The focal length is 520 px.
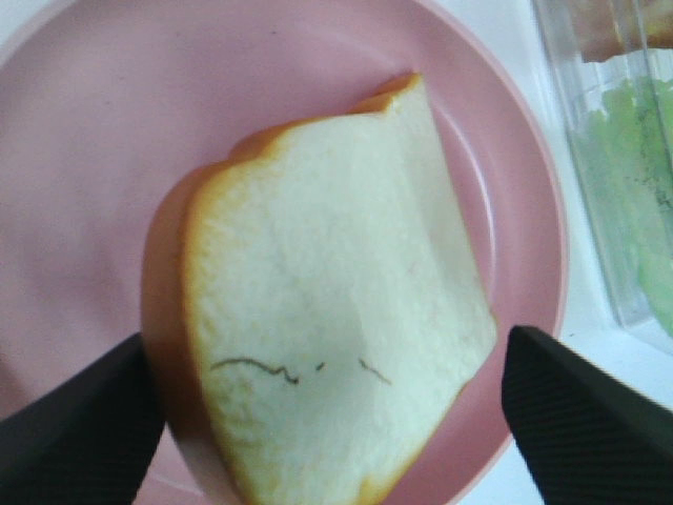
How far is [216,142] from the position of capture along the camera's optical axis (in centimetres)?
18.4

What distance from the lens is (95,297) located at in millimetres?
178

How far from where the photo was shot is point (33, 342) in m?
0.171

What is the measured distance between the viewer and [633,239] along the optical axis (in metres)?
0.224

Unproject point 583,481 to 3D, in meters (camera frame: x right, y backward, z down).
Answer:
(0.042, -0.089, 0.043)

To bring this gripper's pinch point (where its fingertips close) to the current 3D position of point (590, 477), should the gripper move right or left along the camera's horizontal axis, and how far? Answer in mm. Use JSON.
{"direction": "right", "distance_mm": 42}

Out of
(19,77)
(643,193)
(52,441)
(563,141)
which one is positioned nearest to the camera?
(52,441)

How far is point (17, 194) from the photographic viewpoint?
166mm

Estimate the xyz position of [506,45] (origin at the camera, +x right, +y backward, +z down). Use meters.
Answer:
(0.071, -0.217, -0.076)

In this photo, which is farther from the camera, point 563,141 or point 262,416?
point 563,141

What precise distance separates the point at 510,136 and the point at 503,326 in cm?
7.7

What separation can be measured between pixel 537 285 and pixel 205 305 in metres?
0.156

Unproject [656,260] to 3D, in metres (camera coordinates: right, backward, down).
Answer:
(0.132, -0.214, 0.013)

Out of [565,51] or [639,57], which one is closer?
[639,57]

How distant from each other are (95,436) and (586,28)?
211mm

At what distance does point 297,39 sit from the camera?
18.6 centimetres

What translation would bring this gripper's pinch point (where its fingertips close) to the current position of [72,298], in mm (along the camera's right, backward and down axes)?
(-88, -54, -9)

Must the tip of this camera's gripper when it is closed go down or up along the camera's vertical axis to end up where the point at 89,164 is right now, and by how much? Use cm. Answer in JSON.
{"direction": "up", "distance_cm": 5.3}

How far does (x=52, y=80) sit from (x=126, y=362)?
10.7cm

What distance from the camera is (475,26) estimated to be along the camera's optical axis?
0.213 m

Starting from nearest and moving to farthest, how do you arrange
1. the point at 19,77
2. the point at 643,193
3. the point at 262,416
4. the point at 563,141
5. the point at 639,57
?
the point at 262,416 → the point at 19,77 → the point at 639,57 → the point at 643,193 → the point at 563,141

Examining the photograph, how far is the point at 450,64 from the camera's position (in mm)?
192

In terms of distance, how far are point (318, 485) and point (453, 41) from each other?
150 mm

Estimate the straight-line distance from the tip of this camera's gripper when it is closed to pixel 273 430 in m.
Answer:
0.027

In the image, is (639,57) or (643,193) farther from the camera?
(643,193)

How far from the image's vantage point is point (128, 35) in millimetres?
166

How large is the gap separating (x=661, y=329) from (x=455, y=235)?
13.4 centimetres
